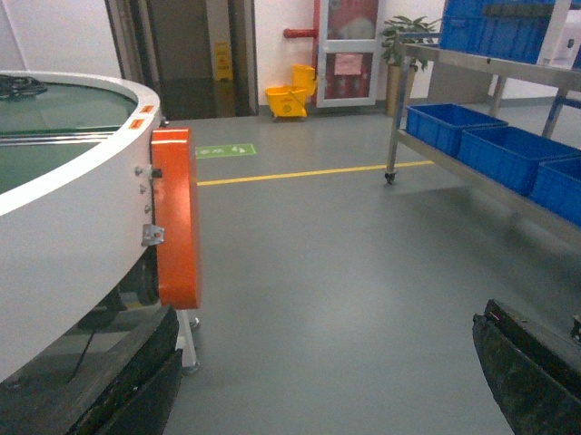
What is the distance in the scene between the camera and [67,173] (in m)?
0.61

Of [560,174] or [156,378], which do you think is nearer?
[156,378]

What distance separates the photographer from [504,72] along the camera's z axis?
1.54m

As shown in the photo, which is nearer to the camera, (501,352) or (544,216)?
(501,352)

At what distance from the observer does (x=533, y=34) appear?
1515 millimetres

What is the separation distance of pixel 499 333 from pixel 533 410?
0.02 metres

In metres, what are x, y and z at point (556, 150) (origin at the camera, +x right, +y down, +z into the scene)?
(1.234, -0.364, 1.739)

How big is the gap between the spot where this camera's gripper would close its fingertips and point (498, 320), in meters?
0.04

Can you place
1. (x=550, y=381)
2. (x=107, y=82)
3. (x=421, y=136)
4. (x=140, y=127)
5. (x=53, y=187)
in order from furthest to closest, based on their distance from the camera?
(x=421, y=136), (x=107, y=82), (x=140, y=127), (x=53, y=187), (x=550, y=381)

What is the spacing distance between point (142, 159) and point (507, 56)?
1.69m

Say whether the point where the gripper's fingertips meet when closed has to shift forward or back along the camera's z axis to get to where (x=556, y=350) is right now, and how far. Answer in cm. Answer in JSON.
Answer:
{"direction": "back", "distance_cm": 2.5}

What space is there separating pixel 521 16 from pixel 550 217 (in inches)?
34.71

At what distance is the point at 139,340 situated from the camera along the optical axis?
3.14 inches

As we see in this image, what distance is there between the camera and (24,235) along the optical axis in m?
0.53

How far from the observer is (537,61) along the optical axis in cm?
147.9

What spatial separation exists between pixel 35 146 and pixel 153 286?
0.42 meters

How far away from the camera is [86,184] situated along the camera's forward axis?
2.058 feet

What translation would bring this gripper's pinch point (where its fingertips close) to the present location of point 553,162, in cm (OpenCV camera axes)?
(106.1, -29.2, 142.4)

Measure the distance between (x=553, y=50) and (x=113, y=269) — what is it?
1.69 metres

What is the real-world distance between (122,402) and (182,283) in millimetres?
818

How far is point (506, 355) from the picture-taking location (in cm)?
8.9

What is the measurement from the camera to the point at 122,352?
76 mm

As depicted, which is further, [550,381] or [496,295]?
[496,295]

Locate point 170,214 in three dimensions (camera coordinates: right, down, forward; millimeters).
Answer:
(-297, -29, 852)

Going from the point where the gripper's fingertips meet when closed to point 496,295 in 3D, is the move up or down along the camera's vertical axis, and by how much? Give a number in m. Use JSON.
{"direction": "down", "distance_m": 0.284}

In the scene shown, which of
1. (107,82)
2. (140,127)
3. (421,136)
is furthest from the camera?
(421,136)

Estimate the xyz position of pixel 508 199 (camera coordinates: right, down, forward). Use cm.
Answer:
(92.3, -11.8, 159.6)
